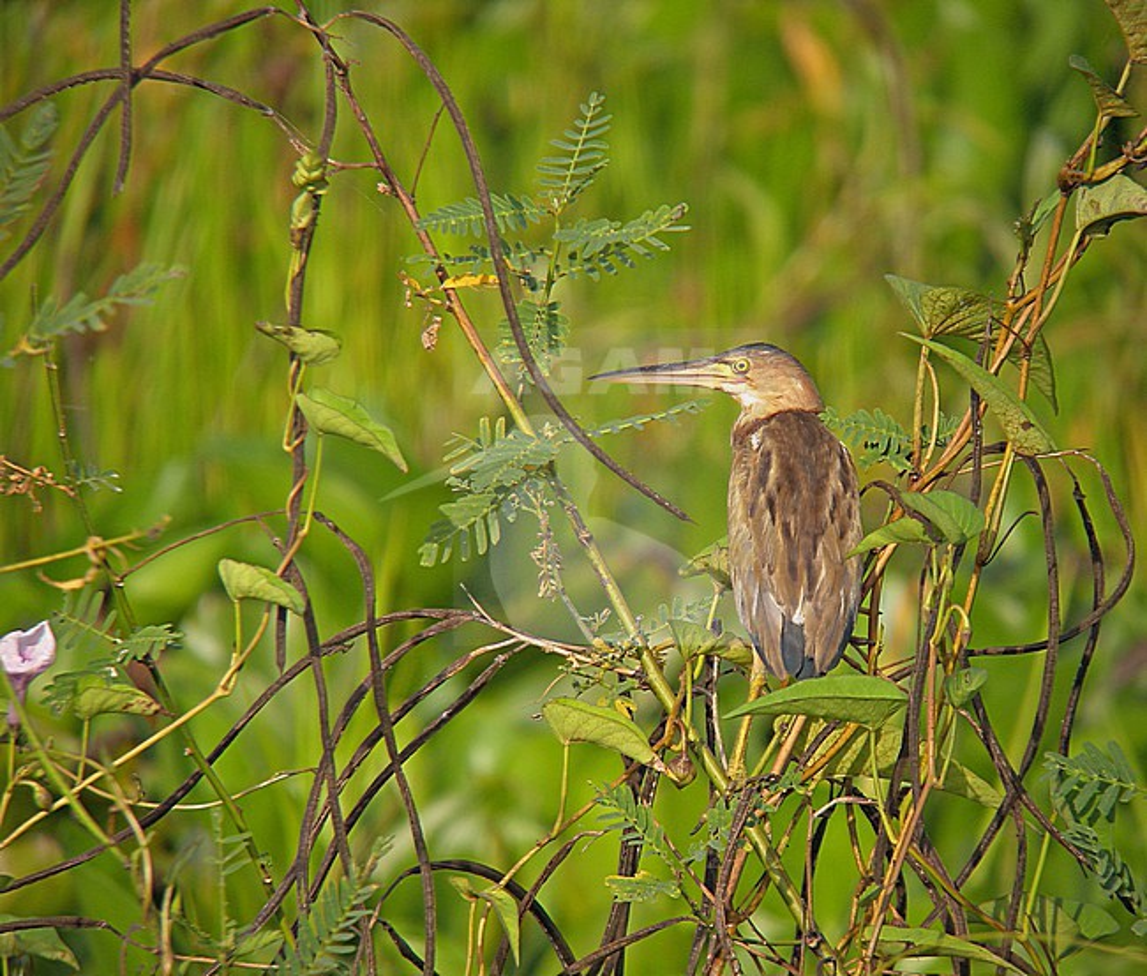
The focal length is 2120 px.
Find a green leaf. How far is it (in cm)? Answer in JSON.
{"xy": [832, 699], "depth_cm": 81.7}
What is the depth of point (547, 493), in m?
0.920
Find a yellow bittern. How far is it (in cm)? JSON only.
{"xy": [784, 505], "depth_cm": 106.9}
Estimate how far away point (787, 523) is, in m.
1.058
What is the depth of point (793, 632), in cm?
101.2
